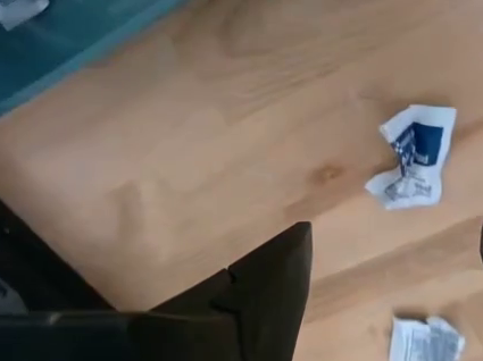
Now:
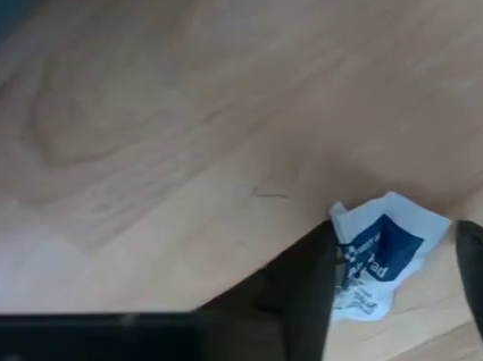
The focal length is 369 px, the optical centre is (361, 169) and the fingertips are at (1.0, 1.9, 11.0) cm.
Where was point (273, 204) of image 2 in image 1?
[370, 104]
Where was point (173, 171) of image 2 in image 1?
[310, 70]
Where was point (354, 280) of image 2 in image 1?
[408, 169]
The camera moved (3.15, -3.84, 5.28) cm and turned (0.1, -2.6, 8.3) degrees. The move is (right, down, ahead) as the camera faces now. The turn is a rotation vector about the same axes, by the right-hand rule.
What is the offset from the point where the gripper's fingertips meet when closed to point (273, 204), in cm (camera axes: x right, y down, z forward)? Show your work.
In image 1: (370, 104)
Lens distortion: small
With the camera's turn undone = (370, 104) rotated by (-0.1, 2.6, -8.3) degrees = (377, 103)
Disparity in x = 377 - 273 = 104 px
Pixels from centre = 377 - 361 = 16 px
Depth = (focal length × move right - pixels from centre × move ahead) / disparity = (369 × 3.15 - 16 × 5.28) / 104 = (1162.35 - 84.48) / 104 = 1077.87 / 104 = 10.4 cm
Right of the camera = (x - centre x) × depth / focal length = (273 - 361) × 10.4 / 369 = -2.5 cm
Down from the camera = (y - centre y) × depth / focal length = (204 - 169) × 10.4 / 369 = 1.0 cm
From the fingertips = (right, down, depth) - fingertips = (-2.5, 1.0, 10.4) - (1.0, 1.9, 11.0) = (-3.5, -0.9, -0.6) cm
Between the fingers? maybe
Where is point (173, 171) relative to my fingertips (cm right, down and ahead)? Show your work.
In image 1: (310, 70)
Lens distortion: small
With the camera's turn undone = (310, 70) rotated by (-0.1, 2.6, -8.3) degrees = (313, 78)
Disparity in x = 313 - 173 = 140 px
Pixels from centre = 313 - 361 = -48 px
Depth = (focal length × move right - pixels from centre × move ahead) / disparity = (369 × 3.15 - (-48) × 5.28) / 140 = (1162.35 - (-253.44)) / 140 = 1415.79 / 140 = 10.1 cm
Right of the camera = (x - centre x) × depth / focal length = (173 - 361) × 10.1 / 369 = -5.1 cm
Down from the camera = (y - centre y) × depth / focal length = (171 - 169) × 10.1 / 369 = 0.1 cm
From the fingertips = (right, down, depth) - fingertips = (-5.1, 0.1, 10.1) - (1.0, 1.9, 11.0) = (-6.1, -1.8, -0.9) cm
Between the fingers? no
